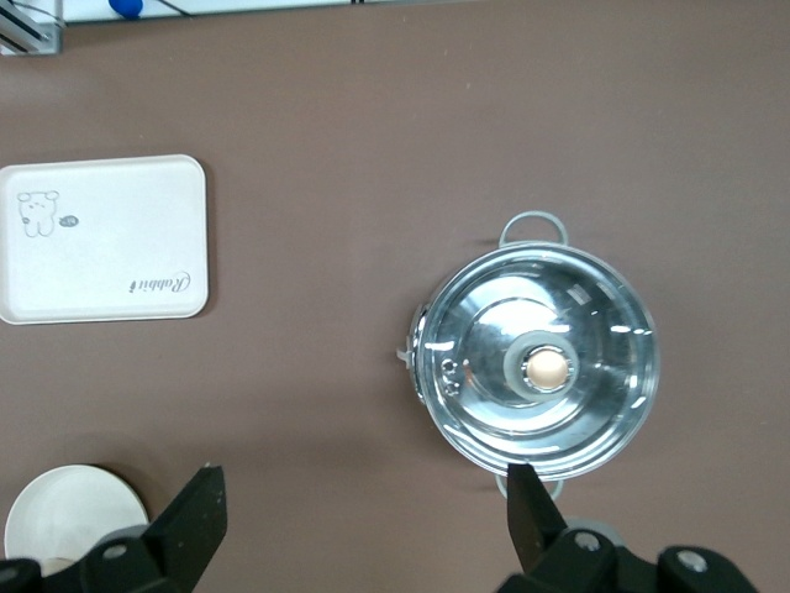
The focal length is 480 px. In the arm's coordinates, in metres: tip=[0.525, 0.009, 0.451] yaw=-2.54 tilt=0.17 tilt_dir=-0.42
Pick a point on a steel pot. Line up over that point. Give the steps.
Steel pot: at (531, 357)
Going straight down, the gripper lands at: (414, 364)
Gap right in the picture ≈ 0.109 m
Gap up in the picture ≈ 0.012 m
Picture right, in the arm's axes = (cos(yaw), sin(yaw)) = (cos(-2.54), sin(-2.54)) = (-0.824, -0.566)
Picture up, in the arm's axes = (-sin(yaw), cos(yaw)) = (0.566, -0.824)
Move = gap right · picture right + gap up · picture up = 0.109 · (-0.824, -0.566) + 0.012 · (0.566, -0.824) = (-0.083, -0.072) m
Target = tip + move = (0.525, 0.009) + (-0.083, -0.072) = (0.442, -0.063) m
Distance to move = √((-0.083)² + (-0.072)²) = 0.110 m
Lined up before the move (within 0.02 m)? 0.110 ≥ 0.02, so no
